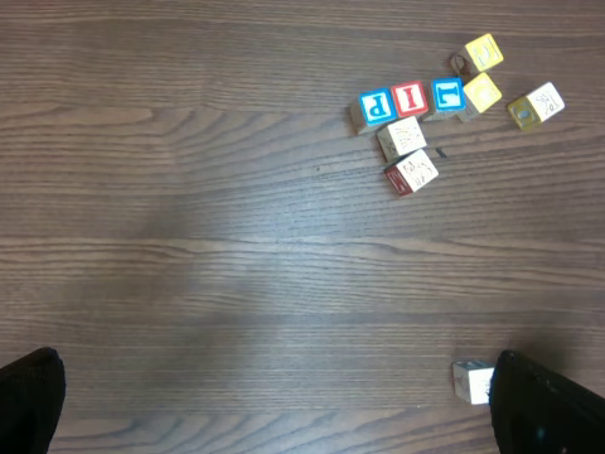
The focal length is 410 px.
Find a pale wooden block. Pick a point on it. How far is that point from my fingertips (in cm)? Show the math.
Where the fingertips would meet: pixel (267, 373), depth ~ 9.5 cm
Pale wooden block: pixel (473, 372), depth ~ 36.9 cm
Forward = object depth - fingertip depth = 36.9 - 9.5 = 27.4 cm
Right of the fingertips ~ 18.4 cm
Down from the fingertips ~ 9.7 cm
Distance = sqrt(forward**2 + right**2 + down**2) = sqrt(27.4**2 + 18.4**2 + 9.7**2) = 34.4 cm
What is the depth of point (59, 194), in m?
0.37
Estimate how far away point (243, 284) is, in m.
0.38
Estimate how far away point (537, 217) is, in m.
0.42
